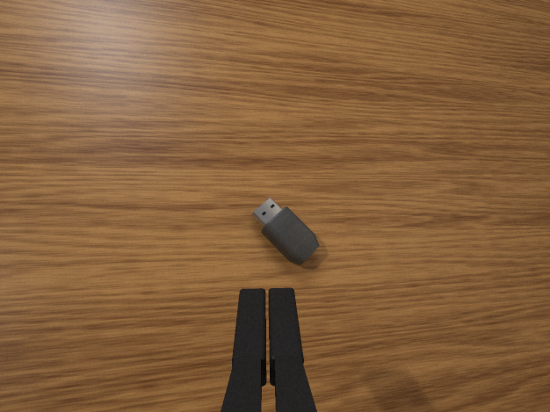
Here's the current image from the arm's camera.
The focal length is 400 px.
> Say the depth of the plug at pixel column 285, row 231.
207 mm
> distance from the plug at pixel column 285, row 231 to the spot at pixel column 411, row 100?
153 mm
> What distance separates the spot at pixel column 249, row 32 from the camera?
274 mm
